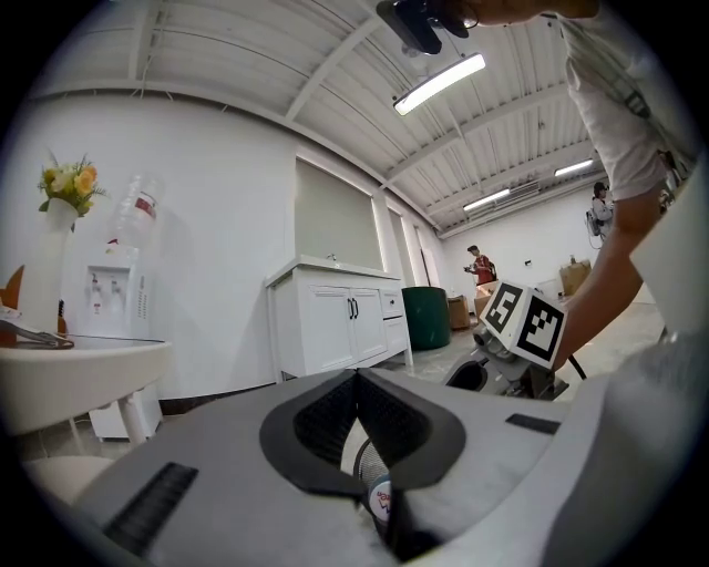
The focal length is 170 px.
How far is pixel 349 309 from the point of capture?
0.988 m

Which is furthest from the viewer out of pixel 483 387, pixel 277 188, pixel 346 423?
pixel 277 188

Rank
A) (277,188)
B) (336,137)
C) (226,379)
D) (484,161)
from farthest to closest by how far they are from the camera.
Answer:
(484,161) → (336,137) → (277,188) → (226,379)

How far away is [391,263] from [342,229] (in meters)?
0.953

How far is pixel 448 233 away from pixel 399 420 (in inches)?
216.11

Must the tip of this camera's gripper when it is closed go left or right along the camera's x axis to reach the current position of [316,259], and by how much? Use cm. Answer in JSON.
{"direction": "left", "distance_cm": 21.6}

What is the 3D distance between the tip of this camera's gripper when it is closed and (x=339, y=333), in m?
0.823

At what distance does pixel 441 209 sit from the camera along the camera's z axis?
3646 millimetres

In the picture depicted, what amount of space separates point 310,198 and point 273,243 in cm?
89.6

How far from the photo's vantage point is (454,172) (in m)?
2.720

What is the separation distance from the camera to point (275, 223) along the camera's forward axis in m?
1.301

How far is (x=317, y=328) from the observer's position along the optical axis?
810mm

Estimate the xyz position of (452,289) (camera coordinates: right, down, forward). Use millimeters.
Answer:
(2630, 156, 4196)

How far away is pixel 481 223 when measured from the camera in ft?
13.184

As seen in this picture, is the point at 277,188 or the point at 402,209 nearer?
the point at 277,188

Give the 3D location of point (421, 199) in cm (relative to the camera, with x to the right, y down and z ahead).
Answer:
(154.8, -199.1, 357.0)

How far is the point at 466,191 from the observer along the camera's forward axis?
3163 millimetres

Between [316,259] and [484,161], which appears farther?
[484,161]

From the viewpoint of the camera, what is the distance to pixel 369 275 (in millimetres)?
1188

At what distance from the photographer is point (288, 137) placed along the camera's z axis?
1.628m

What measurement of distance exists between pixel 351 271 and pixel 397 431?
1.000 metres

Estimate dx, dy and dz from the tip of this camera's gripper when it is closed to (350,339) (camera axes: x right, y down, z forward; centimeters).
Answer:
(-3.9, 26.9, 83.0)

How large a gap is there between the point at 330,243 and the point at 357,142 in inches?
67.36

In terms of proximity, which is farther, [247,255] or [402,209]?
[402,209]

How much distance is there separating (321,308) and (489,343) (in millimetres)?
774

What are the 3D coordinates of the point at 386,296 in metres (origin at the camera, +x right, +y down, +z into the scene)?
(0.233, 0.096, 1.282)

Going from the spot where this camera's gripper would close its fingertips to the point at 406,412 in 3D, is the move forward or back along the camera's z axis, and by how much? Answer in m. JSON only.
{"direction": "back", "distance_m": 0.050}
